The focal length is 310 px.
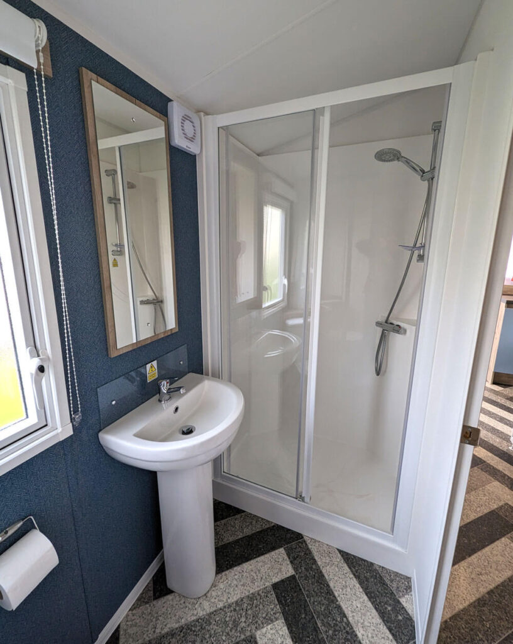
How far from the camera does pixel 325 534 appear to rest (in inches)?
69.8

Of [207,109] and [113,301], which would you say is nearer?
[113,301]

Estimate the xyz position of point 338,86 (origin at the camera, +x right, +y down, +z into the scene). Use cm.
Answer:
(40, -113, 150)

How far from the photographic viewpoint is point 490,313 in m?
0.93

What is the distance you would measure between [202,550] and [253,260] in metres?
1.56

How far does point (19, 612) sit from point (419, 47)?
8.06 feet

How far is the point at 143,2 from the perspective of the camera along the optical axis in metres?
0.98

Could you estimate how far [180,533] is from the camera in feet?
4.73

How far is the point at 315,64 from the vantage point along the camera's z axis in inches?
52.7

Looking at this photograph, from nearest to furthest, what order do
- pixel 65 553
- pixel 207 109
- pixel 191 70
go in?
pixel 65 553, pixel 191 70, pixel 207 109

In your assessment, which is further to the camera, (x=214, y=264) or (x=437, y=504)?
(x=214, y=264)

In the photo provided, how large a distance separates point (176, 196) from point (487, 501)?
2.72 meters

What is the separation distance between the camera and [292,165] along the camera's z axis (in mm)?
1788

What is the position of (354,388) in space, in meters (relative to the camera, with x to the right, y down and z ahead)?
(0.75, 0.50, 2.38)

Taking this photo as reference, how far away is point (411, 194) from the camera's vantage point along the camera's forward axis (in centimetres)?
196

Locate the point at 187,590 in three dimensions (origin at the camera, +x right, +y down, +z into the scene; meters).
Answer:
(-0.33, 1.28, 1.49)

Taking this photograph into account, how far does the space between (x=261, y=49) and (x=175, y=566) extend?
2294 millimetres

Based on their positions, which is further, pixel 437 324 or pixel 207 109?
pixel 207 109

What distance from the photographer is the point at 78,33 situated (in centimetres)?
102

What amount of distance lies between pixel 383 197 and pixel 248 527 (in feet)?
7.37

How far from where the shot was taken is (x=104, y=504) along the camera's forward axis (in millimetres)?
1278

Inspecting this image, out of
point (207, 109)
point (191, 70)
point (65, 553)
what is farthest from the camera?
point (207, 109)

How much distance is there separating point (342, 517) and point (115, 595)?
1162 millimetres
